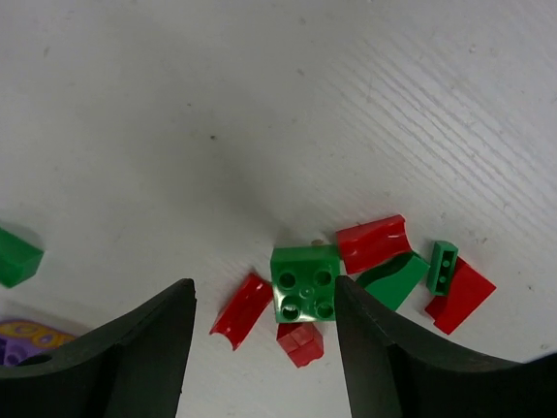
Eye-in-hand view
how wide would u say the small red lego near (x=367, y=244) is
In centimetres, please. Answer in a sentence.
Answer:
It's about 1.9 centimeters across.
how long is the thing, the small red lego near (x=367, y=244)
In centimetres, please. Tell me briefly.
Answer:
About 3.1 centimeters, I think.
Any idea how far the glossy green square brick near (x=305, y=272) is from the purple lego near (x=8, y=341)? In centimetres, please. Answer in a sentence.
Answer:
It's about 16.0 centimeters.
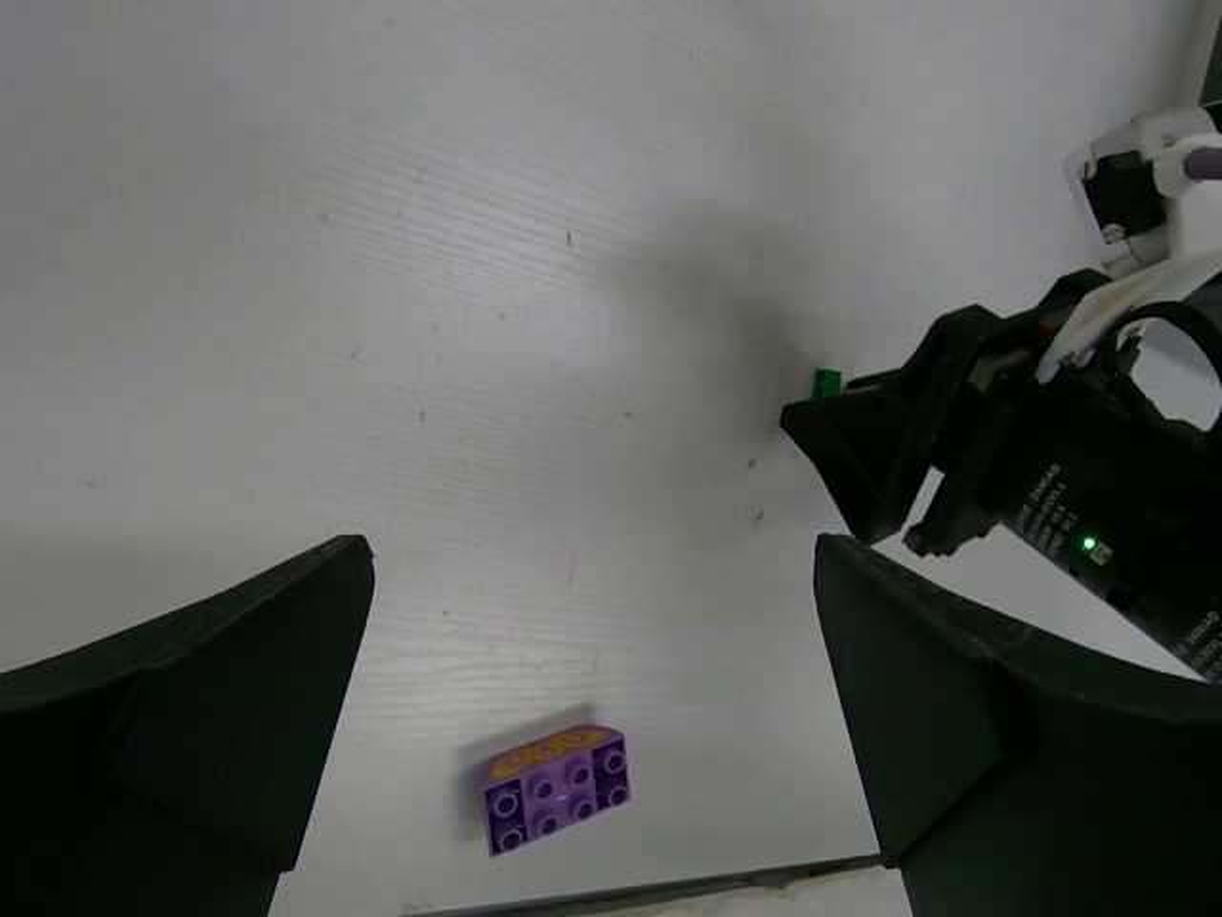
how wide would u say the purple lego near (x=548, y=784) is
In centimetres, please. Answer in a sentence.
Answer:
It's about 3.6 centimeters across.
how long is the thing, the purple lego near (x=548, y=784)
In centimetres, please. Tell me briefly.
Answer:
About 6.0 centimeters, I think.
